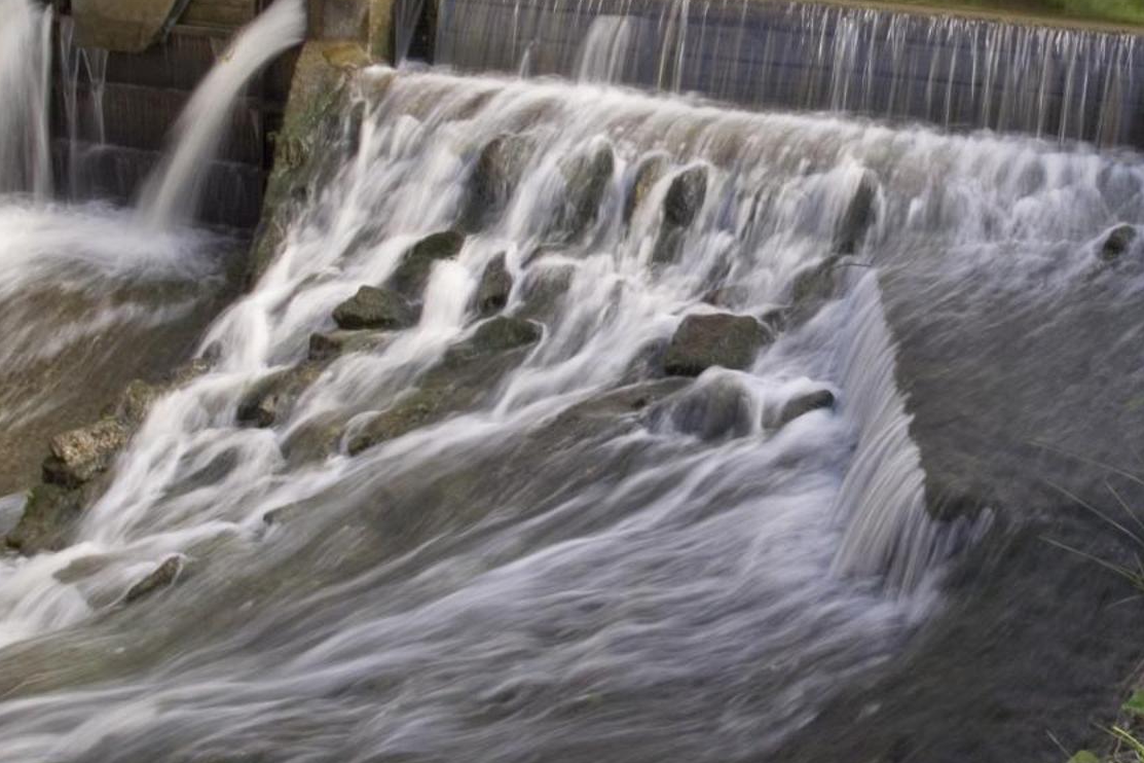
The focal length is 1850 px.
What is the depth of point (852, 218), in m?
8.938
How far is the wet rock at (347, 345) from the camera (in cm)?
888.3
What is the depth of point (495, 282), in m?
9.164
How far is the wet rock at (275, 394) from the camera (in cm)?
850.0
